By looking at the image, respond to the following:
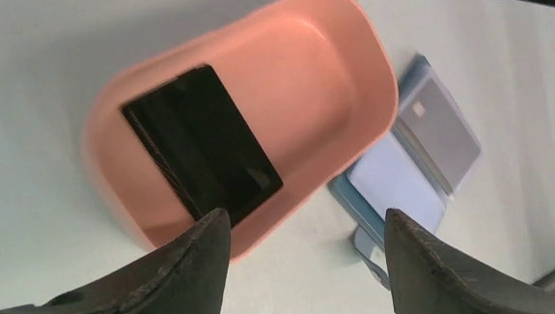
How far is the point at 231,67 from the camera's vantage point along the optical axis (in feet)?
0.84

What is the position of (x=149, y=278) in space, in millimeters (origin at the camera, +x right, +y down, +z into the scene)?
(-26, 25, 86)

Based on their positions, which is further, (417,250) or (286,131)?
(286,131)

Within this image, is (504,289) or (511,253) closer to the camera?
(504,289)

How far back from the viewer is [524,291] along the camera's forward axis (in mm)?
71

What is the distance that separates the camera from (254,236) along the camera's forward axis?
0.744 ft

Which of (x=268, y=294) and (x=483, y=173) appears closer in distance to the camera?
(x=268, y=294)

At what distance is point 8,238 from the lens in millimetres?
191

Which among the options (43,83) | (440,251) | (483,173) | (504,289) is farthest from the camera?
(483,173)

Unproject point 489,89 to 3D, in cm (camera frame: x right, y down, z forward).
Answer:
(21.8, -7.0, 41.0)

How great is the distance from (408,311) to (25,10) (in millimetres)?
213

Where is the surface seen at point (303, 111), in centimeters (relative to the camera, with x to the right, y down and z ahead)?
(1.8, -3.1, 28.2)

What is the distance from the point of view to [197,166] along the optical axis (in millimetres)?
234

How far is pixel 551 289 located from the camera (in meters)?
0.42

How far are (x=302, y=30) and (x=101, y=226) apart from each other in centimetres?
17.8

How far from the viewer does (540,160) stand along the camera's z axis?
1.471 ft

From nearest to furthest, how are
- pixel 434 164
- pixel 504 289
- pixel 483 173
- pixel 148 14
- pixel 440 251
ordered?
pixel 504 289, pixel 440 251, pixel 148 14, pixel 434 164, pixel 483 173

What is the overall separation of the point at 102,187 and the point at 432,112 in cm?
25.0

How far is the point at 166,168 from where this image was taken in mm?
226

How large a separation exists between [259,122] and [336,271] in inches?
4.54

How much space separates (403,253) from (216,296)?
0.189 feet

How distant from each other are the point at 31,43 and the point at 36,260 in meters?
0.10

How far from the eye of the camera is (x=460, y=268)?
0.283 feet
